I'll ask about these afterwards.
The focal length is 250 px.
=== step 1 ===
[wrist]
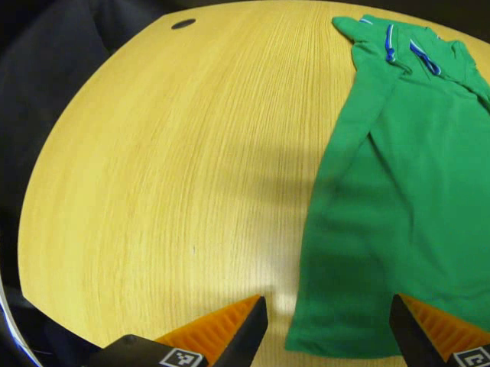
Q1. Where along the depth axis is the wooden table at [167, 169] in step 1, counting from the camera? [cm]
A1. 23 centimeters.

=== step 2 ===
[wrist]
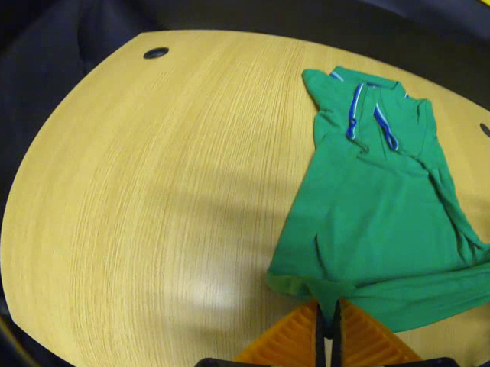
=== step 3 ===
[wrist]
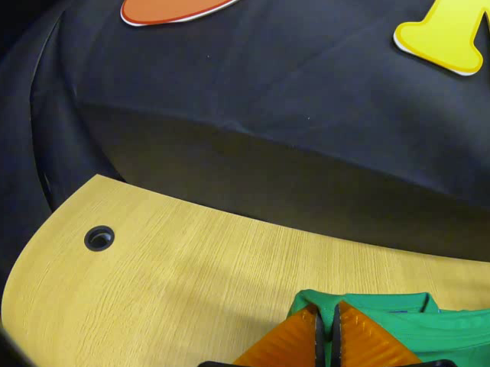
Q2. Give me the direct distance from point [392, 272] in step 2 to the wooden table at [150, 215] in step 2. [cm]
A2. 29 centimeters.

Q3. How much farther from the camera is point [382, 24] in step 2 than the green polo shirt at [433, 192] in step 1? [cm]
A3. 18 centimeters.

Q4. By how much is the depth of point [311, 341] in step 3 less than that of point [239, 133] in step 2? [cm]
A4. 24 centimeters.

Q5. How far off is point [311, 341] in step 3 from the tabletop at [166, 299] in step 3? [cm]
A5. 26 centimeters.

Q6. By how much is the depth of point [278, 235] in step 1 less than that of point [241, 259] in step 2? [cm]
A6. 6 centimeters.

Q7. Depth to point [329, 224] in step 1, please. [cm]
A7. 18 centimeters.

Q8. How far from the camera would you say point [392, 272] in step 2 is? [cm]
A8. 23 centimeters.

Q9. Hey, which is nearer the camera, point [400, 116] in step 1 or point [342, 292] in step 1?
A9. Point [342, 292] in step 1.

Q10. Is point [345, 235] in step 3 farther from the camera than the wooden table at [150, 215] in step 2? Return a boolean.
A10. True

